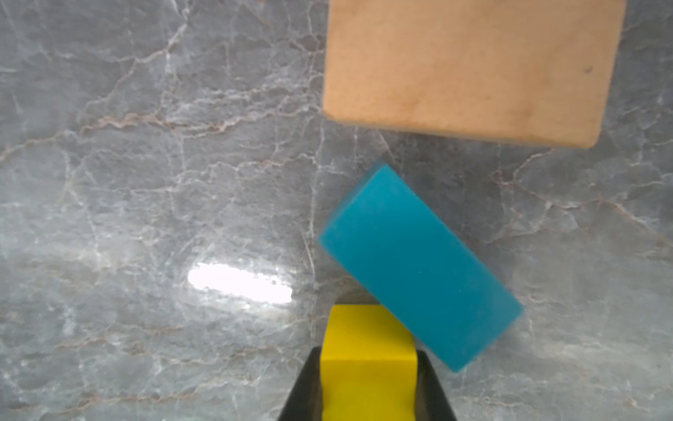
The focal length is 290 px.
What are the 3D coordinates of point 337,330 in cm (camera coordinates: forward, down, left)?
(8.9, 3.3, -0.1)

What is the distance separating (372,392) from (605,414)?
0.093 metres

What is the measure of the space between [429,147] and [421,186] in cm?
1.1

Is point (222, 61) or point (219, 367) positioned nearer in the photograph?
point (222, 61)

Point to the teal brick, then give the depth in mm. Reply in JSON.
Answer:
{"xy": [416, 264], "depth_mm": 69}

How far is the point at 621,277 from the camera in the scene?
90mm

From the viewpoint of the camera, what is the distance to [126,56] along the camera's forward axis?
91mm

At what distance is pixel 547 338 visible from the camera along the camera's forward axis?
9.6 centimetres

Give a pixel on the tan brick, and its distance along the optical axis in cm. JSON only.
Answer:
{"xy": [467, 54], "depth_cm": 5.6}

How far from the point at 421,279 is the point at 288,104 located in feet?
0.197

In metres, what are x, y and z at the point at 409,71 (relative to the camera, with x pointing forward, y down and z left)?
(0.058, -0.026, -0.015)

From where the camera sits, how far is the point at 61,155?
0.324 feet

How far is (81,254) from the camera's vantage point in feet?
0.343

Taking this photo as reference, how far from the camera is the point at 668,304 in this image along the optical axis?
9.0cm

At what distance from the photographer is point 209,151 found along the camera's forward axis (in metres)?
0.094

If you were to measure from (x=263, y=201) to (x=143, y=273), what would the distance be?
47mm

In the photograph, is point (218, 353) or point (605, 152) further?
point (218, 353)

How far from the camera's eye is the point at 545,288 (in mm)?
93

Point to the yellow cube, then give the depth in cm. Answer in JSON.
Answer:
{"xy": [368, 372], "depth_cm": 8.0}
